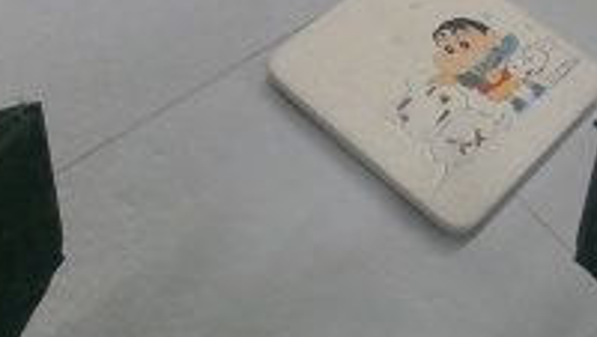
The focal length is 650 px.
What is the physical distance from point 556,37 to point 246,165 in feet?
0.26

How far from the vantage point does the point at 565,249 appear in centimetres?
13.4

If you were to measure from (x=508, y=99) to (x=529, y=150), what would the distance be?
0.01 metres

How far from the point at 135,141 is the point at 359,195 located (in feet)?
0.16

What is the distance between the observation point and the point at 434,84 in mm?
144

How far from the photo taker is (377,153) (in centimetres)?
13.6

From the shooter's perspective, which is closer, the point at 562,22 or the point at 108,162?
the point at 108,162

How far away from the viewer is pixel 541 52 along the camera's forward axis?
15.0 centimetres

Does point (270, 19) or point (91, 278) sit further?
point (270, 19)

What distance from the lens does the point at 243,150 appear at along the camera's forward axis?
14.0cm

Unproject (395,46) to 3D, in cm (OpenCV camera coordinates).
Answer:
(2.2, -2.7, 14.9)

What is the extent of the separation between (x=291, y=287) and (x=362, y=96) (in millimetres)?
45

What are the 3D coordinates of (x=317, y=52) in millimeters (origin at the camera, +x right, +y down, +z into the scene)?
(4, -26, 147)

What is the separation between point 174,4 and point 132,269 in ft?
0.22

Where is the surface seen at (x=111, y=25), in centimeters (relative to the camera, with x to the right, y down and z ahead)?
(-4.4, -3.4, 15.4)

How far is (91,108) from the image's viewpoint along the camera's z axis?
142 mm

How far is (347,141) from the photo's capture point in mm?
138

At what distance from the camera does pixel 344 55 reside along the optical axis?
0.483 ft

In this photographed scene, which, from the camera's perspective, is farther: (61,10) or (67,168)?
(61,10)

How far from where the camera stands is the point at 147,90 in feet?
0.48
